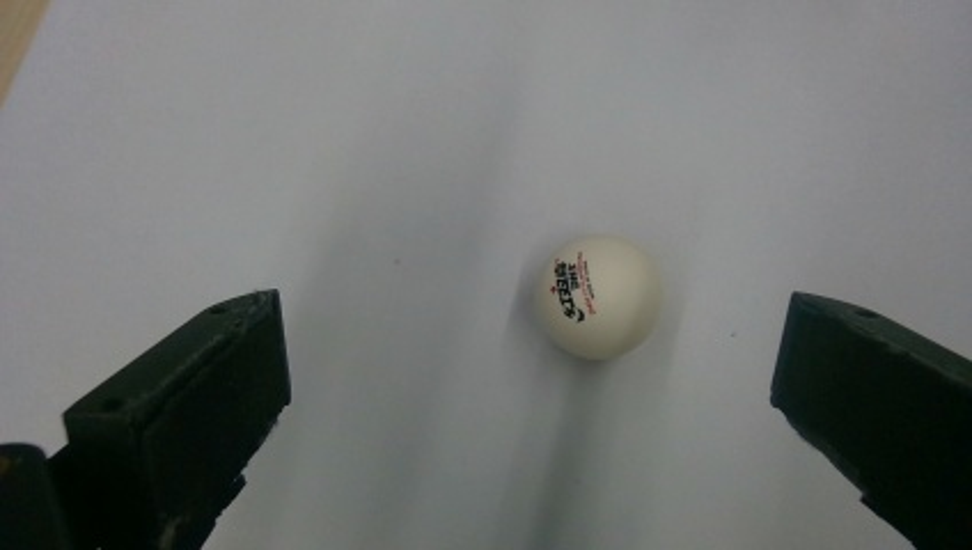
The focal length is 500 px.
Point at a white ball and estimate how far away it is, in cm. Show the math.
Pixel: (599, 289)
Endpoints: (537, 297), (659, 297)
Span in the image = 659 - 537 = 122 px
Physical span: about 3.7 cm
Distance = focal length * physical span / span in the image = 500 * 3.7 / 122 = 15.2 cm
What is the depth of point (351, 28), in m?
0.236
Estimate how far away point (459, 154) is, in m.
0.210
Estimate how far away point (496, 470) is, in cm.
18.1
